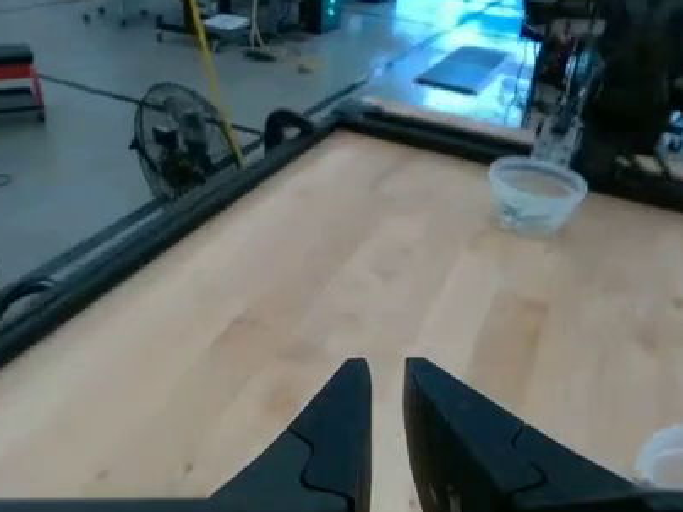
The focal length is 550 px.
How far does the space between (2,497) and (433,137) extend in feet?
2.158

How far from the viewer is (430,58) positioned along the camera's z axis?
4.567 m

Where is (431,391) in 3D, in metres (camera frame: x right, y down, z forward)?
(0.015, 0.022, 0.088)

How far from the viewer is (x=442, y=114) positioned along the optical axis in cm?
88.7

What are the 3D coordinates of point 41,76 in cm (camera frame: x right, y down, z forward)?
(-194.9, -116.0, 354.8)

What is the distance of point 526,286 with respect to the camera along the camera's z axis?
52.4 centimetres

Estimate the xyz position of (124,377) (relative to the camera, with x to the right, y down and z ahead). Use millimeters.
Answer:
(-157, 88, 387)

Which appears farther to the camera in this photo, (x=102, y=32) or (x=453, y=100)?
(x=102, y=32)

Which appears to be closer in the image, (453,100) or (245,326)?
(245,326)

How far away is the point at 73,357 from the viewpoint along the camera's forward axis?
39.9cm

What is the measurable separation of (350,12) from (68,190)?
404.1 cm

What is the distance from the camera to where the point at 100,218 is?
7.077 ft

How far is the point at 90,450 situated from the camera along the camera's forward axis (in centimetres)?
33.5

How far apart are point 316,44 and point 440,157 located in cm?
431.9

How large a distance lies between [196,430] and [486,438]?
12.57 inches

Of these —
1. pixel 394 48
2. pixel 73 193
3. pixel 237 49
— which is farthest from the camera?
pixel 394 48

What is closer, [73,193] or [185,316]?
[185,316]

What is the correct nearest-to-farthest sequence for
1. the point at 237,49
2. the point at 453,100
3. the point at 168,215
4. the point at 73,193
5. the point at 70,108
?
1. the point at 168,215
2. the point at 73,193
3. the point at 70,108
4. the point at 453,100
5. the point at 237,49

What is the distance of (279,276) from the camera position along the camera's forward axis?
0.508 meters

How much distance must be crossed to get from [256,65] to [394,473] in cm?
410.1

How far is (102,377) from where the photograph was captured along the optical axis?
0.386 metres

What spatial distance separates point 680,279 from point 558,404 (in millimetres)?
255

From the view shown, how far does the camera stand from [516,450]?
0.220 ft
